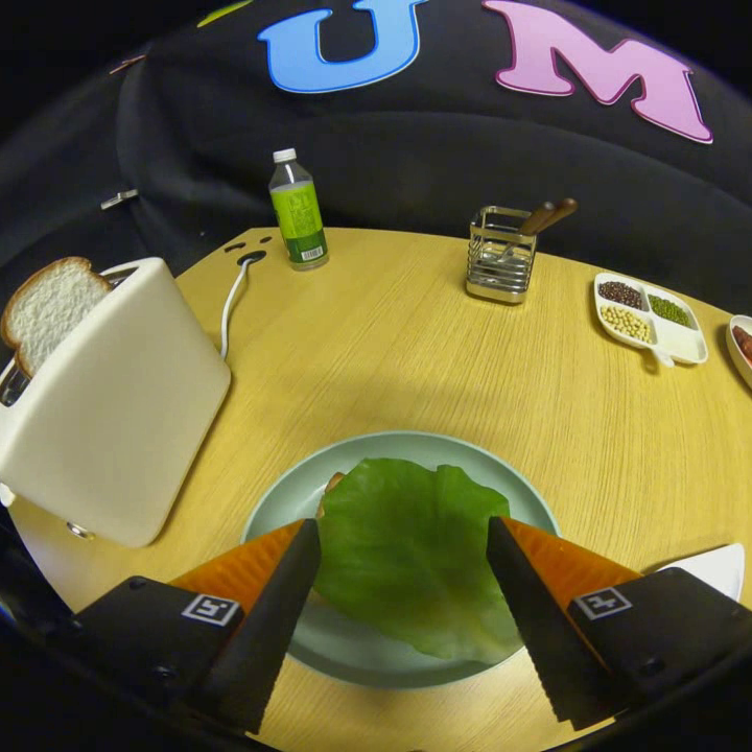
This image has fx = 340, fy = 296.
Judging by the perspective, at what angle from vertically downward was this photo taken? 41°
